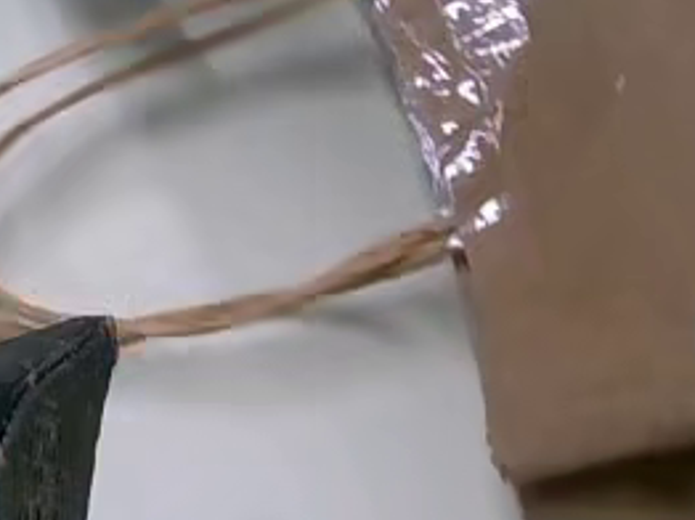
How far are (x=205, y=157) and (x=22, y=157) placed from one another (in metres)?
0.040

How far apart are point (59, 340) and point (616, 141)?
0.388ft

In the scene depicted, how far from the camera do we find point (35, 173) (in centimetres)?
22.0

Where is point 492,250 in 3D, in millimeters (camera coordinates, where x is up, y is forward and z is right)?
(1, 185, 25)

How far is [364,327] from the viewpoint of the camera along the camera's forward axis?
19.3cm

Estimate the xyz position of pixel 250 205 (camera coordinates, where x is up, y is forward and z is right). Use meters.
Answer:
(0.011, 0.212, -0.020)

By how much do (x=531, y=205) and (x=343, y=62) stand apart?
0.233 ft

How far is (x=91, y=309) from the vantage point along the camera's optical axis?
199 millimetres

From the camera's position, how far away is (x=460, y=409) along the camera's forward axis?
0.181m

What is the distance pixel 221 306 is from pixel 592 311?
68mm

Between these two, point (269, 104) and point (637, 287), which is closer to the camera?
point (637, 287)

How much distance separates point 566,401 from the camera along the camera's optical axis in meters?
0.164

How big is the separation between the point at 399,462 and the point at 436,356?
0.022m

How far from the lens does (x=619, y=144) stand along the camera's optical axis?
18.1cm

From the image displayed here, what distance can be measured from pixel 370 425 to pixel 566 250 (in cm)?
4.4

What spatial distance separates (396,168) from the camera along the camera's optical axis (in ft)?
0.711

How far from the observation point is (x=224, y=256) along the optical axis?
0.205m

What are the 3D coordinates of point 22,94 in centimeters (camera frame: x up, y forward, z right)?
(3.8, 23.5, -7.4)

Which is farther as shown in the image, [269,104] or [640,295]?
[269,104]

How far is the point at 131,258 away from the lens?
0.206m
